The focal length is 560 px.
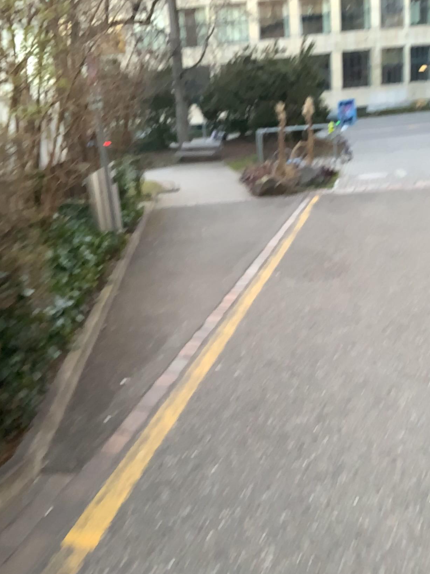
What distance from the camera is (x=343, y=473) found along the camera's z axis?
240cm

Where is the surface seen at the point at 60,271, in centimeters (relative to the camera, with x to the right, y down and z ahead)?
(-132, -14, 479)

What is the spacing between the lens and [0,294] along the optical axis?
2.52 meters

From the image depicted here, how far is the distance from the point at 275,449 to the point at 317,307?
2.06 metres

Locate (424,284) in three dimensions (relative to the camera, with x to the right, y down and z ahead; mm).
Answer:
(1781, -25, 4789)

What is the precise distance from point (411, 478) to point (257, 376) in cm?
123

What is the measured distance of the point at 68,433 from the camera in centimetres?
290

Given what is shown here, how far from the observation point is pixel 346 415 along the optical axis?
9.36 ft

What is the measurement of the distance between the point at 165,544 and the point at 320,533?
1.85ft

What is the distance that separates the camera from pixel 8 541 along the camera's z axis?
2.18 metres

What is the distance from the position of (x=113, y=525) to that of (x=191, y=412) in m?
0.90

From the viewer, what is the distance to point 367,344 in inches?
146

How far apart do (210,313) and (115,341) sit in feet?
2.84

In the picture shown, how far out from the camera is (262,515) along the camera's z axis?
2203 mm

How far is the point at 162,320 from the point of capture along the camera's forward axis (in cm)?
446

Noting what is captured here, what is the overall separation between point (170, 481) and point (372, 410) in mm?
1092

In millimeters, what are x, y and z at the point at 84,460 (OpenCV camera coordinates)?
(-620, 818, 2685)

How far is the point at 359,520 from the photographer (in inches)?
83.5
